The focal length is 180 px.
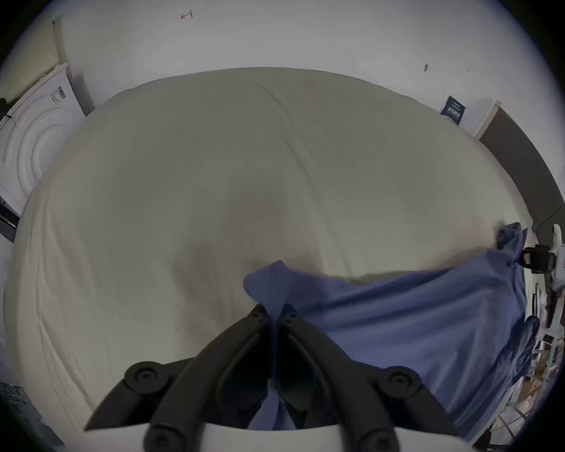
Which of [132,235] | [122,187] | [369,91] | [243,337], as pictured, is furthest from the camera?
[369,91]

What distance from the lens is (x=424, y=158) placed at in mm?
251

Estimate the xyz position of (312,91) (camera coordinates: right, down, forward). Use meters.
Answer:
(0.072, -0.314, 0.340)

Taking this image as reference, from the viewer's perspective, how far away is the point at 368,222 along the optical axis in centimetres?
16.6

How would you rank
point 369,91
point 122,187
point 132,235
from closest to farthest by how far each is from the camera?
point 132,235, point 122,187, point 369,91

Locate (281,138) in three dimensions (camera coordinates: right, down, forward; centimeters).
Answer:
(-0.1, -11.5, 21.9)

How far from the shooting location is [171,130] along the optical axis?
8.87 inches

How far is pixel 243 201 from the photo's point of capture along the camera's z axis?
0.164 meters

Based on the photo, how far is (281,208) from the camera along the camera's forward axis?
6.45 inches

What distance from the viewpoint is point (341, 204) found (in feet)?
0.567

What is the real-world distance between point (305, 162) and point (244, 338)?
18.4 centimetres

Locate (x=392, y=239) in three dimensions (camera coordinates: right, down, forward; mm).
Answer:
(112, 13, 159)

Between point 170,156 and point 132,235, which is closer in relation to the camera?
point 132,235

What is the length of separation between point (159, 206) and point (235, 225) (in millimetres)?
87

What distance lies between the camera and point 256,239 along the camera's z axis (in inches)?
5.77

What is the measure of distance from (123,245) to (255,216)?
0.458ft

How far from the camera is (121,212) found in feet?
0.485

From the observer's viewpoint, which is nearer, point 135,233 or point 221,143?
point 135,233

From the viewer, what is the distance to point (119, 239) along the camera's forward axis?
0.133 m

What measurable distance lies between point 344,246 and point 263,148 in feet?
0.481

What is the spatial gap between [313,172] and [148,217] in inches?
7.12

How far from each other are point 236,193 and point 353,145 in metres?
0.179
